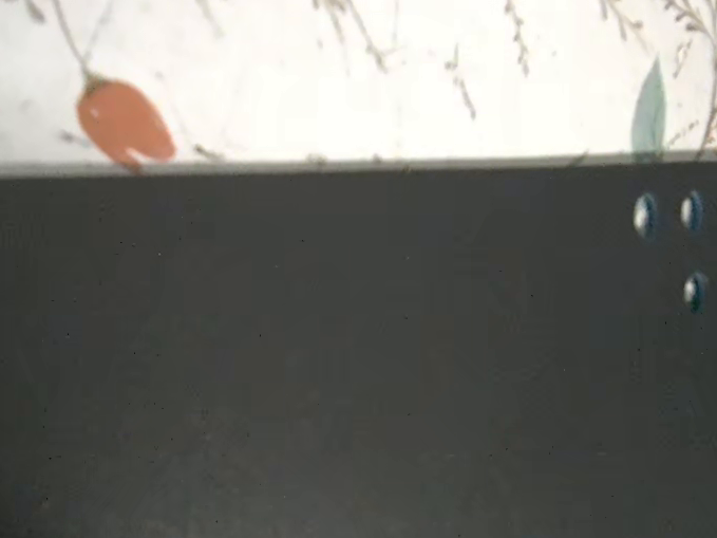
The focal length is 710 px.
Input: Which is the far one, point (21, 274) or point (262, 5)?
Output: Point (262, 5) is the more distant one.
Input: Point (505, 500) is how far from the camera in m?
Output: Depth: 0.117 m.
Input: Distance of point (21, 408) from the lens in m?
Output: The depth is 0.074 m.
